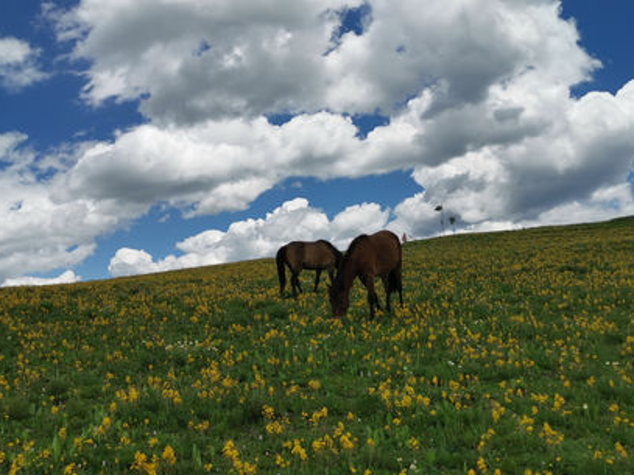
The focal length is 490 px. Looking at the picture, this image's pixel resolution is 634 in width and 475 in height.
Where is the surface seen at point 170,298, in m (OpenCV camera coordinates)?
(-6.68, 2.80, 22.77)

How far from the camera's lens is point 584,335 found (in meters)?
12.7

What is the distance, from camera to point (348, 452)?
6.62m

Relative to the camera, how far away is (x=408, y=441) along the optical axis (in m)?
6.92

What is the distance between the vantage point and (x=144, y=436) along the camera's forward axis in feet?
25.8

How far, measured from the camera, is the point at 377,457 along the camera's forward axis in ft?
21.5

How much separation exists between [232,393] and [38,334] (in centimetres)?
943

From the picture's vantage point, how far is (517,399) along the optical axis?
8.56 metres

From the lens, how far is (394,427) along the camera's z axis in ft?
25.2

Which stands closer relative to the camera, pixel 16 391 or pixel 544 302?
pixel 16 391

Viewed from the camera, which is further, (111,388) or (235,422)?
(111,388)

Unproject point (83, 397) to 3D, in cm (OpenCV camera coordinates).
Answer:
(-465, 321, 999)

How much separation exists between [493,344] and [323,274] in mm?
22471

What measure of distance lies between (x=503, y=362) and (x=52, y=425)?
345 inches

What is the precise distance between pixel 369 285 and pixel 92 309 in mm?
11763

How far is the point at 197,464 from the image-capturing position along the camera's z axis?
6.53m

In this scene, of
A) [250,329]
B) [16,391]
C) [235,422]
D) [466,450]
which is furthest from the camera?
[250,329]

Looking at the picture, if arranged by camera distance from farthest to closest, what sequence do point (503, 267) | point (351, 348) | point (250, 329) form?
point (503, 267)
point (250, 329)
point (351, 348)

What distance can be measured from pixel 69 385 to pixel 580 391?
1020 centimetres

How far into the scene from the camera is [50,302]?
21.6m

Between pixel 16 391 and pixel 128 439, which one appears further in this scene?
pixel 16 391

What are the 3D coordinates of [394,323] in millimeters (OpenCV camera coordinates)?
(2393, 2617, 14776)

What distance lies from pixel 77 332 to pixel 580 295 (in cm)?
1797
